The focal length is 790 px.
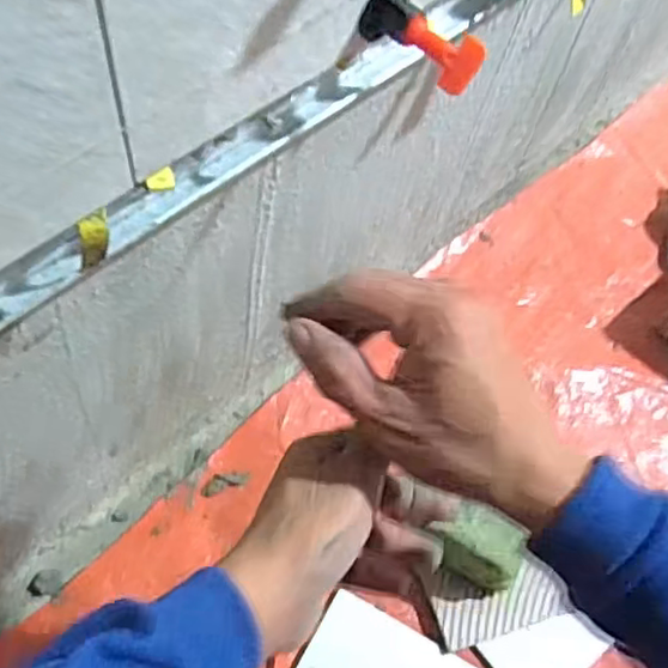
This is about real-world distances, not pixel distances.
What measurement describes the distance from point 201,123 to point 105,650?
0.22 m

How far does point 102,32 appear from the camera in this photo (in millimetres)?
275

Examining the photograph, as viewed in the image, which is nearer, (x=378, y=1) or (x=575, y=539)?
(x=575, y=539)

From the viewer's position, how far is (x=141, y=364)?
53.5 cm

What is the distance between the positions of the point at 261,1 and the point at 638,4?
54.3 cm

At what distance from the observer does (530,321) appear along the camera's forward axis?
31.13 inches

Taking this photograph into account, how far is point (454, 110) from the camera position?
605 millimetres

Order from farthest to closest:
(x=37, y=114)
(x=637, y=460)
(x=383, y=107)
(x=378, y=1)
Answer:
(x=637, y=460), (x=383, y=107), (x=378, y=1), (x=37, y=114)

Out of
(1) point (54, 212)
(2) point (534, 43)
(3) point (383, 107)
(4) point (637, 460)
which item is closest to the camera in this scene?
(1) point (54, 212)

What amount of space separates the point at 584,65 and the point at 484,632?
514 mm

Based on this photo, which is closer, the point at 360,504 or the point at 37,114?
the point at 37,114

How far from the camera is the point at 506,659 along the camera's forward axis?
2.050ft

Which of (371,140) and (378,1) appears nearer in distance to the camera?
(378,1)

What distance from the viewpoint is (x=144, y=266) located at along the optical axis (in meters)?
0.44

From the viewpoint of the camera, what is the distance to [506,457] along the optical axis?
312 mm

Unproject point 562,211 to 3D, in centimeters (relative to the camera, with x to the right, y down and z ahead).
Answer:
(24.6, -13.2, 86.0)

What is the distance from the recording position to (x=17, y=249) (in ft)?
1.04

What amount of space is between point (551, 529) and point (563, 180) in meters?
0.64

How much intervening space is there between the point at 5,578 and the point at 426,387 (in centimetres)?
44.7

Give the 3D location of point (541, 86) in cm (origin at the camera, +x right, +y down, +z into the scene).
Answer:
(18.1, -21.5, 69.9)

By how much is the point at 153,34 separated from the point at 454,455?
0.20 metres

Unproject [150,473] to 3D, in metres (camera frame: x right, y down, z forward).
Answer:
(-0.159, 0.121, 0.677)

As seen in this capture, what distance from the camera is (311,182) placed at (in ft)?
1.72
